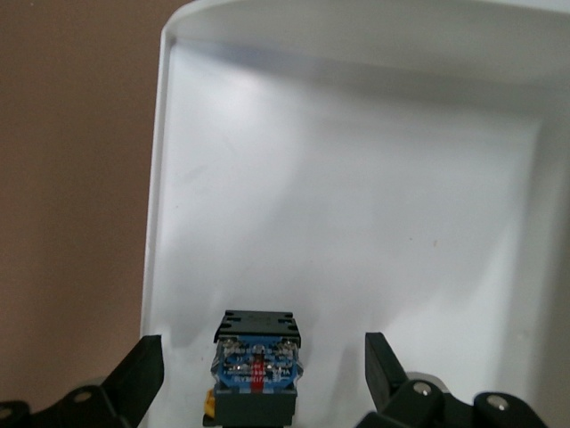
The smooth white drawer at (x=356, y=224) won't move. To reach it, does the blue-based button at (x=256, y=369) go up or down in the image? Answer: up
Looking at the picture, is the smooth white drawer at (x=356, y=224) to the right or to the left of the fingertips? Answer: right
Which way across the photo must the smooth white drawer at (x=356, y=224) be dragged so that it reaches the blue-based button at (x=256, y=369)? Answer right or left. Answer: left
